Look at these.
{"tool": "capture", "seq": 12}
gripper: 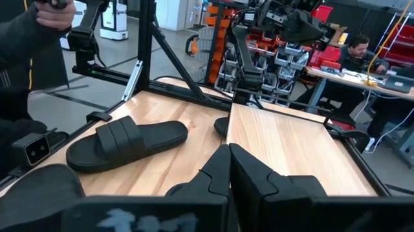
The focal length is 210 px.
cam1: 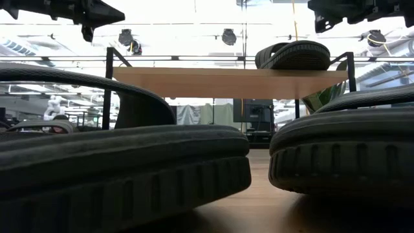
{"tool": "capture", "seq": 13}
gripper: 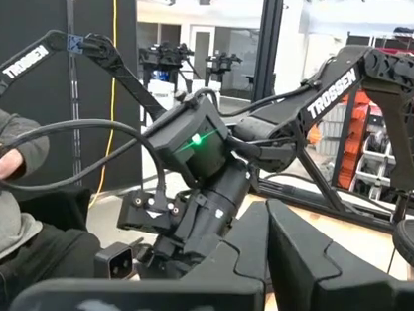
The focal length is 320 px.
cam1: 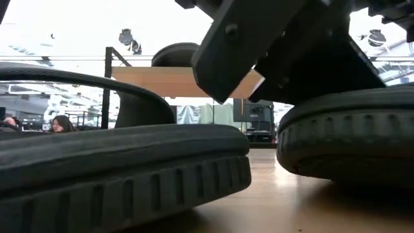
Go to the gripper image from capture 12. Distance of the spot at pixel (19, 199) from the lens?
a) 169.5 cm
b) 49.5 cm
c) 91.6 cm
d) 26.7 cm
d)
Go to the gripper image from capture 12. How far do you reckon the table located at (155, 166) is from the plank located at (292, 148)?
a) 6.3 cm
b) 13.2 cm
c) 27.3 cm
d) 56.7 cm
c)
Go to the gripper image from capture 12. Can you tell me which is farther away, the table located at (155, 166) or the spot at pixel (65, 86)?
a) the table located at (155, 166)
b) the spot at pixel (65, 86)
b)
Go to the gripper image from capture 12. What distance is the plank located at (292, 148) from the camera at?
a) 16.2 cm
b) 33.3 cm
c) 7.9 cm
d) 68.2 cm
b)
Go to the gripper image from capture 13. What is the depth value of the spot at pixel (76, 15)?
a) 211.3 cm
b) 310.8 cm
a)
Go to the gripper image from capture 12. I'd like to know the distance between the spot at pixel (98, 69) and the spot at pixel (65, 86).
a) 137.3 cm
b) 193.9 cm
b)
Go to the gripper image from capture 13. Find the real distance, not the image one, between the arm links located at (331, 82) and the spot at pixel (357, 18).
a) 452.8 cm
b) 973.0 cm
a)
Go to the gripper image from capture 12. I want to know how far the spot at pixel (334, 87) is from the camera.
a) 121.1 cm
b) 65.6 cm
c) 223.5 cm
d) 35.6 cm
c)
